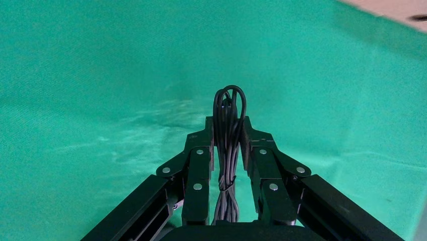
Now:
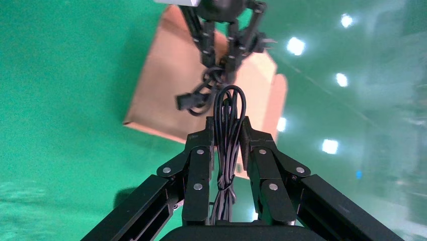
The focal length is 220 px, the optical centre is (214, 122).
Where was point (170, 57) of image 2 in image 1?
out of view
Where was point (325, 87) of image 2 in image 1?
out of view
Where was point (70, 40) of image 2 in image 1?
out of view
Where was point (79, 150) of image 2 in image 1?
[269, 47]
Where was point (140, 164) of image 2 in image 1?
[355, 72]
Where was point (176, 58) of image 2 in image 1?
out of view
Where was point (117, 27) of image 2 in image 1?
out of view
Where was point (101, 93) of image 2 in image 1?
out of view
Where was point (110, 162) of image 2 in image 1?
[313, 68]
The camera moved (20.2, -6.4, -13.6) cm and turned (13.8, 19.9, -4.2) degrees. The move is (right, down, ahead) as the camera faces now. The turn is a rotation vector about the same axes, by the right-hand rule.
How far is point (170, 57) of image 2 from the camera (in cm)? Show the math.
In image 1: out of view, so can't triangulate
Depth ≈ 44.7 cm
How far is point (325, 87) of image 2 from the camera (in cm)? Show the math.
In image 1: out of view, so can't triangulate
Depth ≈ 76.1 cm
